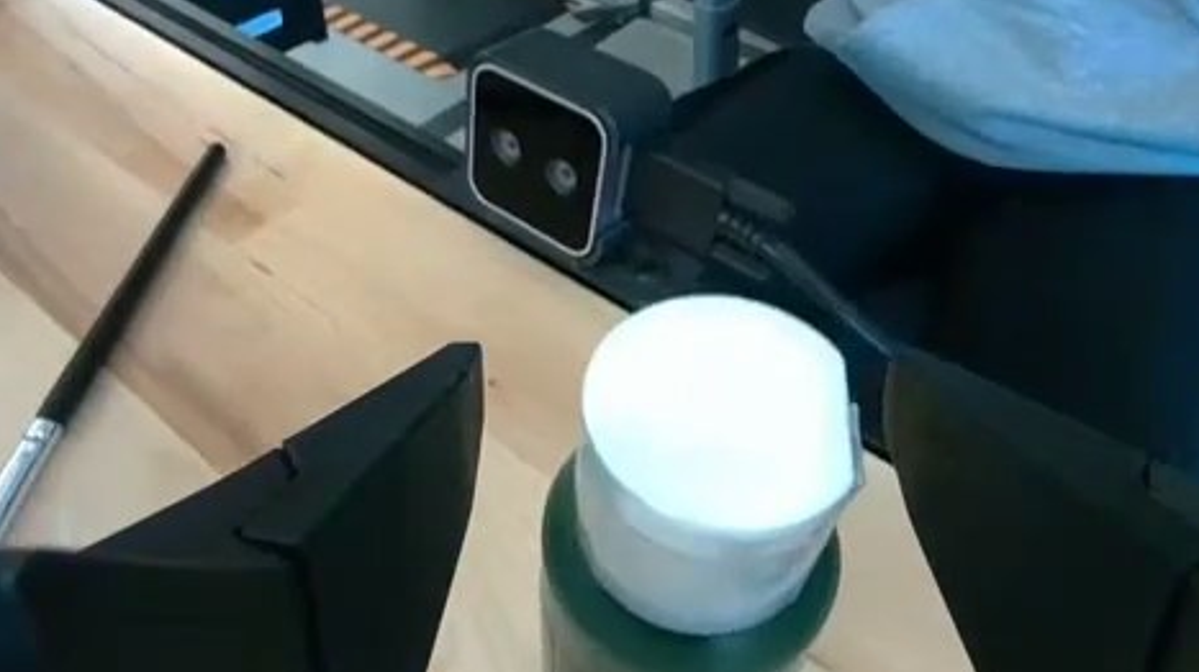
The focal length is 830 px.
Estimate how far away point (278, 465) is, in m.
0.072
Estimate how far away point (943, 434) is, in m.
0.089
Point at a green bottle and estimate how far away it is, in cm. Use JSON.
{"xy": [620, 663], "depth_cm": 8.3}
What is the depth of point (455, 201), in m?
0.243
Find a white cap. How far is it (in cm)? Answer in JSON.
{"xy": [717, 457], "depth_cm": 7.3}
